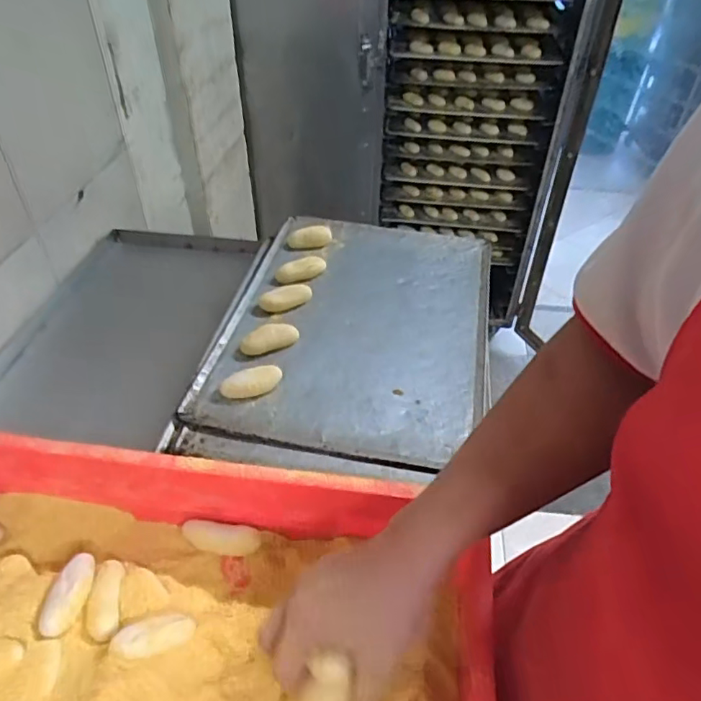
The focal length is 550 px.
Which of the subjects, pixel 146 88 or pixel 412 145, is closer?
pixel 146 88

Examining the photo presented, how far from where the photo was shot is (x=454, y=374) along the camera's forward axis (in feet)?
2.233

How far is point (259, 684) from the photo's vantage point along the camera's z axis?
1.475ft

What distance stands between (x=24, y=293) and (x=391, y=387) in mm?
564

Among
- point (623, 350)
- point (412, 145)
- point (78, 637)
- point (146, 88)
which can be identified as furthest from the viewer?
point (412, 145)

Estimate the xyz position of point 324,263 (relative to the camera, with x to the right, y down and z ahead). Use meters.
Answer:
(-0.039, -0.131, 0.827)

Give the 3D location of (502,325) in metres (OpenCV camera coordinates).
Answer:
(0.582, -0.095, 2.114)

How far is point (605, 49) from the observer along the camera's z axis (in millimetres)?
1451

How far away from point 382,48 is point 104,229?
3.216 ft

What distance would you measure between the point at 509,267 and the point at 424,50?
2.594 ft

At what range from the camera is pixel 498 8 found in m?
1.549

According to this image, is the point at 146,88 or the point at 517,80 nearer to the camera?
the point at 146,88

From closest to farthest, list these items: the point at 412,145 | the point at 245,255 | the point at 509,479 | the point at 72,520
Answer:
the point at 509,479
the point at 72,520
the point at 245,255
the point at 412,145

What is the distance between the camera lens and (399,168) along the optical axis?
1826 mm

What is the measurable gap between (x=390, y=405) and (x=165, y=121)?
0.891 meters

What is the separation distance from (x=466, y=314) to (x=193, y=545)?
456 mm

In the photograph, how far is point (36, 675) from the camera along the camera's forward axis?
1.347ft

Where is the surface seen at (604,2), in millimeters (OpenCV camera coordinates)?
(637, -871, 1383)

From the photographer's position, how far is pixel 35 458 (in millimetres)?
541

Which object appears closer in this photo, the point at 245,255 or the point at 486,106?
the point at 245,255

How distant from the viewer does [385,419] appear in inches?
24.60

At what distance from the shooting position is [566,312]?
2.401 m

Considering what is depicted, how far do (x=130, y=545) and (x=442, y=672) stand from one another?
12.60 inches
